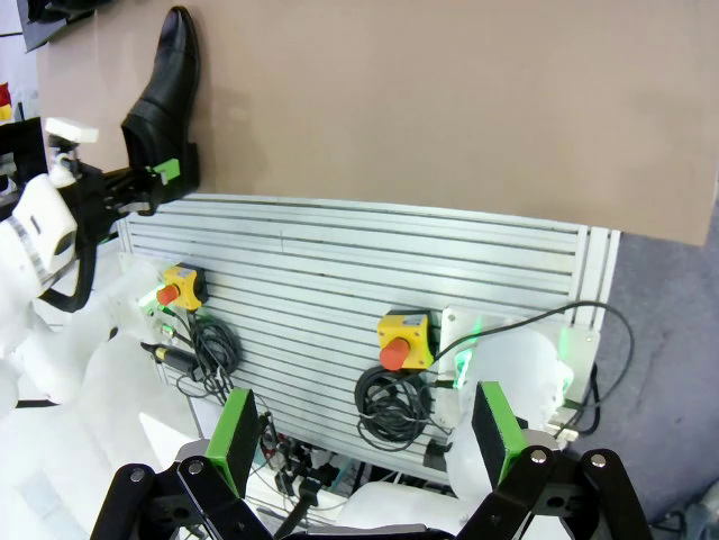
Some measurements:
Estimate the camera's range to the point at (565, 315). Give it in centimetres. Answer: 53.4 centimetres
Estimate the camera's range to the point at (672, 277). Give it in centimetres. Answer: 105.4 centimetres
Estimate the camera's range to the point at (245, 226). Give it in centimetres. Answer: 72.6 centimetres
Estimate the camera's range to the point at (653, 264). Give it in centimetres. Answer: 107.2 centimetres
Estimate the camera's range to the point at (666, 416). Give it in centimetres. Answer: 121.8 centimetres
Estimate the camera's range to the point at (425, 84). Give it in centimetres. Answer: 37.3 centimetres
